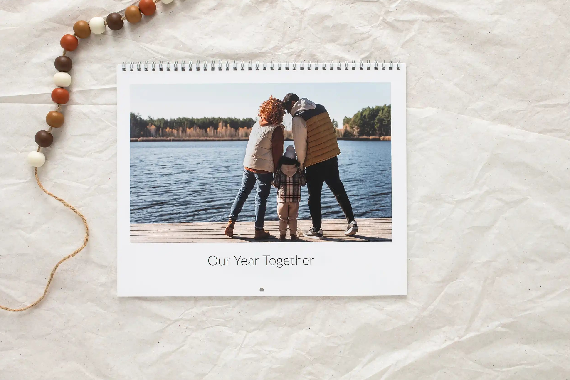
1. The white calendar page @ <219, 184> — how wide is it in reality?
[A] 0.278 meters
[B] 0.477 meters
A
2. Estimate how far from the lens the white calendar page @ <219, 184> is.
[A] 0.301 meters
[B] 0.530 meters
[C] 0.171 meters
B
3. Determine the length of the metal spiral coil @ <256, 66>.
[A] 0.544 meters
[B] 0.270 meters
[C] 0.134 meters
B
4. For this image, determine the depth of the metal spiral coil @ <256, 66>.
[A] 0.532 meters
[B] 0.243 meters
A
